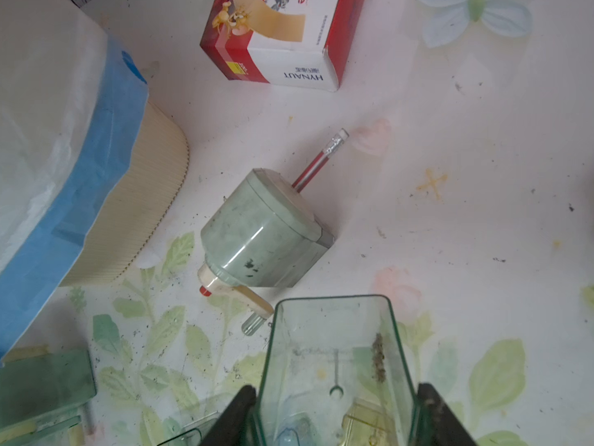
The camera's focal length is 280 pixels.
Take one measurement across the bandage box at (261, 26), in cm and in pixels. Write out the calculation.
Actual size ≈ 13.8 cm
Endpoints: (208, 20), (352, 37)
Size in pixels = √((352 - 208)² + (37 - 20)²) = 145 px
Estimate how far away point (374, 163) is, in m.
0.244
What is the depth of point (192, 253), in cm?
28.2
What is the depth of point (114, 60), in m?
0.181
